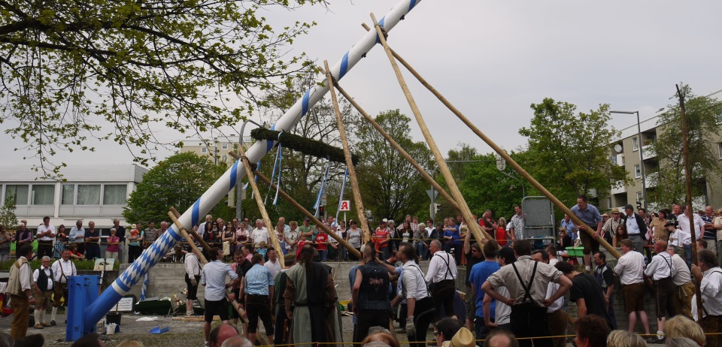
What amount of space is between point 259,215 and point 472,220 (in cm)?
3198

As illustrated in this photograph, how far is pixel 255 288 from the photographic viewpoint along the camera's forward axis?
1063cm

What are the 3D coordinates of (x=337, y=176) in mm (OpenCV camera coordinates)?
(-1388, 154, 38594)

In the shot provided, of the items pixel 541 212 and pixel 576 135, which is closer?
pixel 541 212

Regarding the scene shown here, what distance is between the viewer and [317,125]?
461 inches

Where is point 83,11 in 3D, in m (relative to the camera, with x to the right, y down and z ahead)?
(-3.58, -2.09, 8.49)

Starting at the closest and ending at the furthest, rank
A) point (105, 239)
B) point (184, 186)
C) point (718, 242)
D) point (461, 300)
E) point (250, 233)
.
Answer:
point (461, 300), point (718, 242), point (250, 233), point (105, 239), point (184, 186)

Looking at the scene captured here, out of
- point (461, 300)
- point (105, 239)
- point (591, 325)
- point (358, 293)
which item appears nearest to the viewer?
point (591, 325)

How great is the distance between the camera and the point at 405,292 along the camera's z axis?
31.0ft

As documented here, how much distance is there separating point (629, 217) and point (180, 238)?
9755mm

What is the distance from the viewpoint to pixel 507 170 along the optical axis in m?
61.5

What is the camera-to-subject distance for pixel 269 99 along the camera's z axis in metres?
10.6

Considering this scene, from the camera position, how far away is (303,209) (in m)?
11.5

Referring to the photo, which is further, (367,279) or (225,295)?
(225,295)

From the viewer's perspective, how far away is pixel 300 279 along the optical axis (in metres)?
8.40

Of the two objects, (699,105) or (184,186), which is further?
(184,186)

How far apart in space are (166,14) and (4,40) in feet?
6.83

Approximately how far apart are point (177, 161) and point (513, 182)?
1147 inches

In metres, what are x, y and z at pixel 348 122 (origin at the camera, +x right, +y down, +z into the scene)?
(-0.69, -2.88, 36.78)

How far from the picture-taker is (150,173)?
52.1 metres

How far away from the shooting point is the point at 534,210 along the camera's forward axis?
55.9 feet

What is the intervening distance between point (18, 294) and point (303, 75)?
6.88 metres

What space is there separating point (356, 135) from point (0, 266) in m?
22.0
